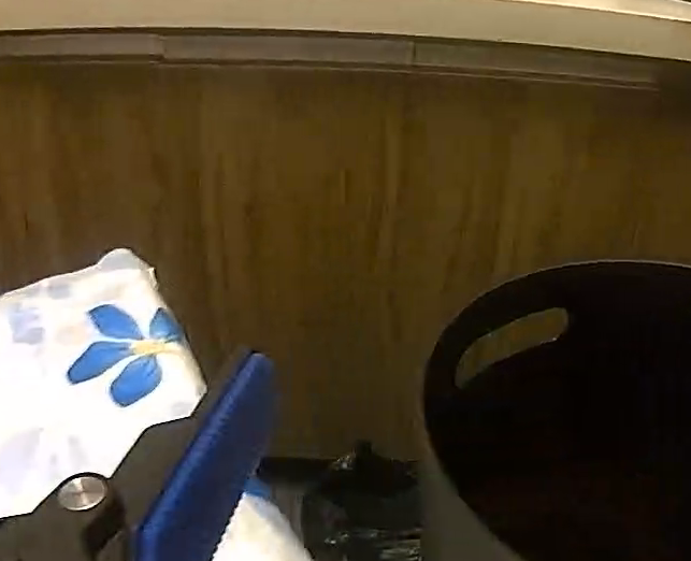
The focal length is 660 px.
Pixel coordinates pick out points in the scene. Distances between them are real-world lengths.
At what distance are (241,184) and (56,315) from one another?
15.79 inches

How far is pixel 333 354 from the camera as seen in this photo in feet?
2.989

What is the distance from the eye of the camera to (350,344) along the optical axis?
901 millimetres

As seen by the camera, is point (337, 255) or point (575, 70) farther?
point (337, 255)

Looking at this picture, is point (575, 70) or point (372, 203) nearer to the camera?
point (575, 70)

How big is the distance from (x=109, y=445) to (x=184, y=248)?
536 mm

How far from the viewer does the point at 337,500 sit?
90.0 centimetres

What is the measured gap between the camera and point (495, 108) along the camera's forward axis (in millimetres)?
724

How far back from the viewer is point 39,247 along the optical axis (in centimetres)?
85.7

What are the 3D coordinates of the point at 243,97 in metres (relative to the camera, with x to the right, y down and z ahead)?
(-0.121, -0.203, 0.734)

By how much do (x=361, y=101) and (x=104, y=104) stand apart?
0.315 meters

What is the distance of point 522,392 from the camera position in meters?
0.340

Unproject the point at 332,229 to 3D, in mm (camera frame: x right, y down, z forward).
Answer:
(-16, -62, 812)

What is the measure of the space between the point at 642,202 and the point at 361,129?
36.5cm

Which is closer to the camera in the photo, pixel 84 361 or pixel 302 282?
pixel 84 361

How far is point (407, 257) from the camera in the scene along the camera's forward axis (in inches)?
32.53

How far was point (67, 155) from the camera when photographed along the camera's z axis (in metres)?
0.785

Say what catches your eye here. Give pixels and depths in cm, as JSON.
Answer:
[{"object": "small black bag", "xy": [361, 515], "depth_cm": 87.6}]
